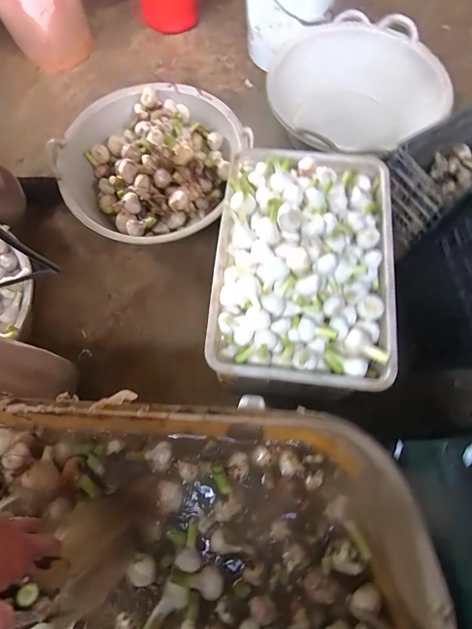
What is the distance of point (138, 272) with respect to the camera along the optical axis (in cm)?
105.1

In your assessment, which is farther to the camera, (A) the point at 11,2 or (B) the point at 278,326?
(A) the point at 11,2

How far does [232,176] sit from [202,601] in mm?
817

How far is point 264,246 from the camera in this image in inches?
27.29

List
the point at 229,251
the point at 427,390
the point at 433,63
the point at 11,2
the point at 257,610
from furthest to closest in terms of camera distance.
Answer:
1. the point at 11,2
2. the point at 433,63
3. the point at 427,390
4. the point at 229,251
5. the point at 257,610

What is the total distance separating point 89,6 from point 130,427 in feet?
6.214

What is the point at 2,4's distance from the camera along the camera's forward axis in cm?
116.1

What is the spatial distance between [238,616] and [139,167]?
1050 mm

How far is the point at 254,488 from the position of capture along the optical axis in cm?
63.9

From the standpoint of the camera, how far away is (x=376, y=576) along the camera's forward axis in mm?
580

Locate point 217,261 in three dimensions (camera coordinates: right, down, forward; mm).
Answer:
(-38, -111, 715)

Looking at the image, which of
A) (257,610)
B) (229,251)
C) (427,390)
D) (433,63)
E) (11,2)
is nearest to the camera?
(257,610)

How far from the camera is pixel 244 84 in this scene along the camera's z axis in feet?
4.193

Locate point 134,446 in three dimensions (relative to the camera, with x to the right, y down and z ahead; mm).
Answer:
(-194, 252, 659)

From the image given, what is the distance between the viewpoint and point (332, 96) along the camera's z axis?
4.014 ft

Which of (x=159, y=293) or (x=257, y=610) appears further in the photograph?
(x=159, y=293)

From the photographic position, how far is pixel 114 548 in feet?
1.960

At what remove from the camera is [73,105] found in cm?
132.8

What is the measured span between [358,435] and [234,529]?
301 mm

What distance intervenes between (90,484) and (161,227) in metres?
0.677

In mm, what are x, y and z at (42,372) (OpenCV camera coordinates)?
(-399, 120, 714)

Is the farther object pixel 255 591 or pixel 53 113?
pixel 53 113

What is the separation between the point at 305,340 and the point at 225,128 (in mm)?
709
